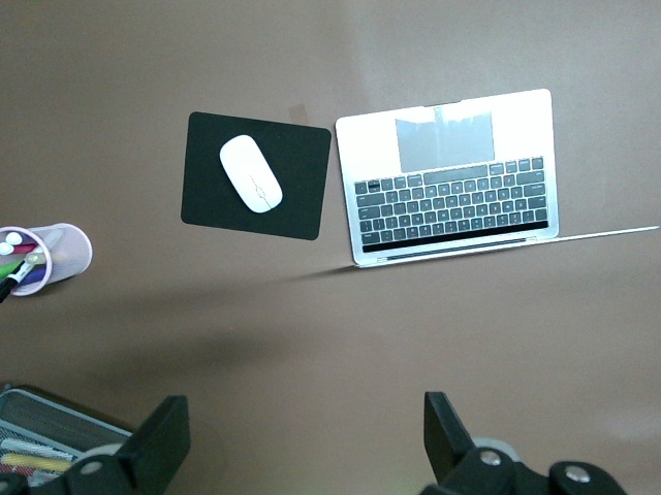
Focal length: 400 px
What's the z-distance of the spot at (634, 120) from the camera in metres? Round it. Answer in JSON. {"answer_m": 0.56}
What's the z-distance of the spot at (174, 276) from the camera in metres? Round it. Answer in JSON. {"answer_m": 0.61}
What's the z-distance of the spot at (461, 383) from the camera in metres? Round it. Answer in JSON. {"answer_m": 0.62}
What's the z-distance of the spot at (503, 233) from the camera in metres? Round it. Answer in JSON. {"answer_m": 0.58}
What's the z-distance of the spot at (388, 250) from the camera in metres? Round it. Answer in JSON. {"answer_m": 0.59}
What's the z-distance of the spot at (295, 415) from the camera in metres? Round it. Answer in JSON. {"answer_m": 0.63}
